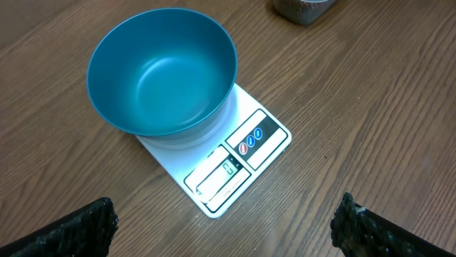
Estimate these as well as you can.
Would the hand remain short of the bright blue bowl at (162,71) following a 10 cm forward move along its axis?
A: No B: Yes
B: Yes
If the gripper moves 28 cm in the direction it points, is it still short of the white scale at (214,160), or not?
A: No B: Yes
A: No
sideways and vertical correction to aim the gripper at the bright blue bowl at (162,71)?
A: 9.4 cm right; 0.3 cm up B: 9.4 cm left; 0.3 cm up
B: 9.4 cm left; 0.3 cm up
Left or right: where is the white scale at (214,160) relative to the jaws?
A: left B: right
A: left
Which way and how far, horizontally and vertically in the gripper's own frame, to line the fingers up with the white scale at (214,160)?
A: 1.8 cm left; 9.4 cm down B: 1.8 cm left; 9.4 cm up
A: 1.8 cm left; 9.4 cm down
